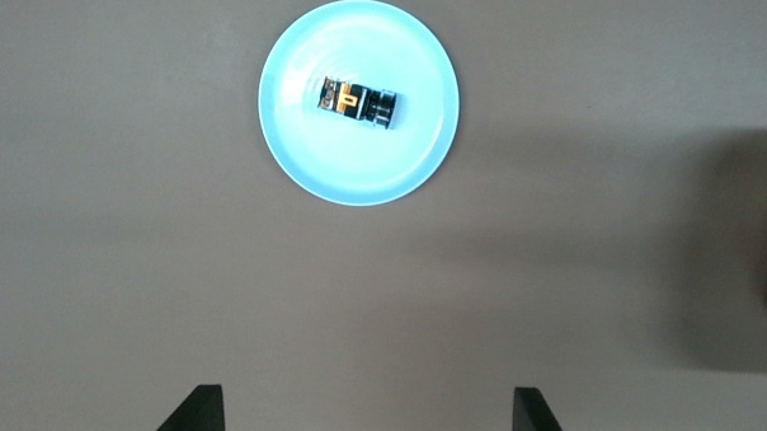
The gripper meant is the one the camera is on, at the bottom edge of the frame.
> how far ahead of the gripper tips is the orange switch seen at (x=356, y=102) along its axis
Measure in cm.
28.4cm.
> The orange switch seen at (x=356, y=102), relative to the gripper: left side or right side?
Left.
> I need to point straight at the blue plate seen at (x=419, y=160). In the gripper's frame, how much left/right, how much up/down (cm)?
3.0cm right, then 9.9cm up.
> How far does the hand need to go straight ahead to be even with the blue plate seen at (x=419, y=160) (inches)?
12.6in.
